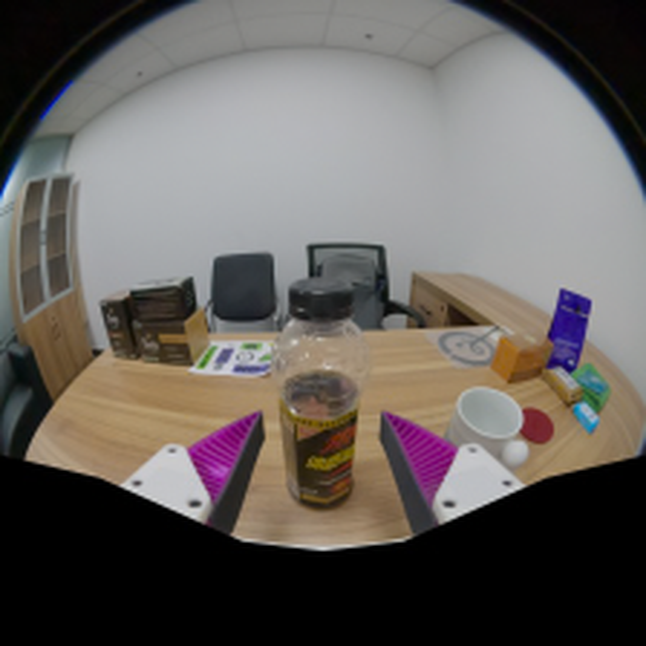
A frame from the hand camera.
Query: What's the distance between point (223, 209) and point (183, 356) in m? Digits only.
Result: 1.30
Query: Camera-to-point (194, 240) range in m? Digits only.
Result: 1.46
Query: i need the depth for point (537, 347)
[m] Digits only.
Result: 0.37
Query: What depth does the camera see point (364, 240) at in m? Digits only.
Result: 1.59
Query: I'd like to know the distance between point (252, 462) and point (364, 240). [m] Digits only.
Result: 1.62
